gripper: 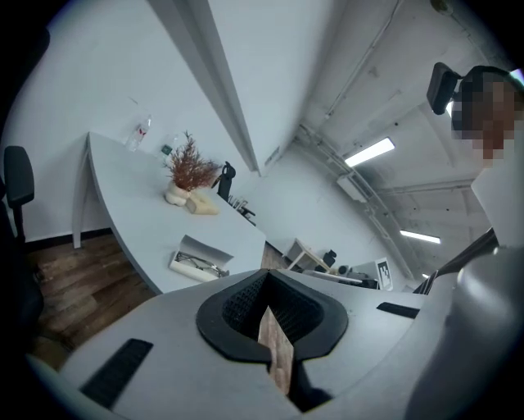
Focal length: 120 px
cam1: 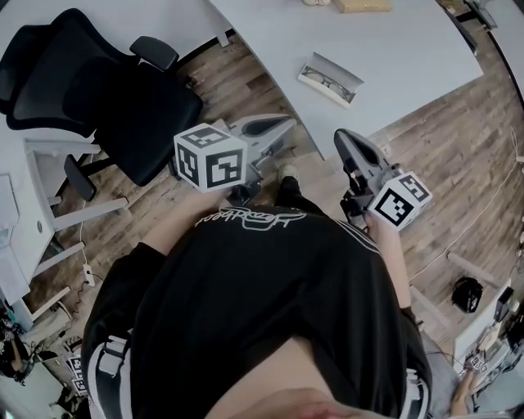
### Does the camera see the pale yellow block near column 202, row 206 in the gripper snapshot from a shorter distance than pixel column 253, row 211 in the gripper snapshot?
Yes

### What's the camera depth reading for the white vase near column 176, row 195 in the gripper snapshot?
17.1 inches

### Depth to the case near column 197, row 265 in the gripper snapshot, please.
11.4 inches

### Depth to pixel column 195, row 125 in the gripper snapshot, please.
31.5 inches

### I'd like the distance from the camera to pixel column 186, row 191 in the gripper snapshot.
18.3 inches

